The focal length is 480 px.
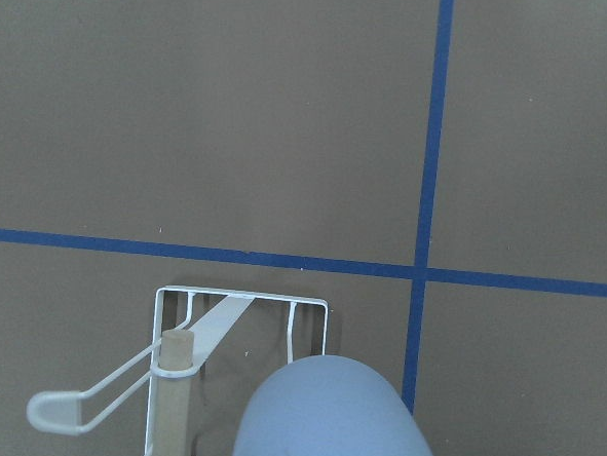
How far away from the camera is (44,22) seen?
0.38m

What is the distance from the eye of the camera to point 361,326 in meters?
0.37

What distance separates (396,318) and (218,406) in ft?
0.51

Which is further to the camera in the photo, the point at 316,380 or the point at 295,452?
the point at 316,380

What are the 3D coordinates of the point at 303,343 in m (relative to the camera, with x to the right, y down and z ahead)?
(0.000, 0.090, 0.368)

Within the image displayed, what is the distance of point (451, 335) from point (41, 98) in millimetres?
370

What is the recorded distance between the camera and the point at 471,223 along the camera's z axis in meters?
0.36

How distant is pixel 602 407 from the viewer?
0.36m

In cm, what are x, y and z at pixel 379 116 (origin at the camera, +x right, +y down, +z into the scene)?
(5.7, -8.4, 36.0)

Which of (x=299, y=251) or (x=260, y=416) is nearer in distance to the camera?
(x=260, y=416)

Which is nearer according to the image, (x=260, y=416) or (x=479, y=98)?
(x=260, y=416)

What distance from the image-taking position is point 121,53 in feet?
1.22

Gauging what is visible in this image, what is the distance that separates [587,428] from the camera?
35.7 centimetres

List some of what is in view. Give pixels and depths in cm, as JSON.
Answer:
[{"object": "cup", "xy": [332, 423], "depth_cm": 13.9}, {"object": "wooden rod", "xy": [174, 381], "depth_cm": 19.4}]

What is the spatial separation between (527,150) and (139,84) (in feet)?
0.98

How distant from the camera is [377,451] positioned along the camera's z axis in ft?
0.43

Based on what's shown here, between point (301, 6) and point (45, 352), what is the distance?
0.34 metres

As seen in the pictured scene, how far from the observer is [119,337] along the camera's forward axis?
1.247ft
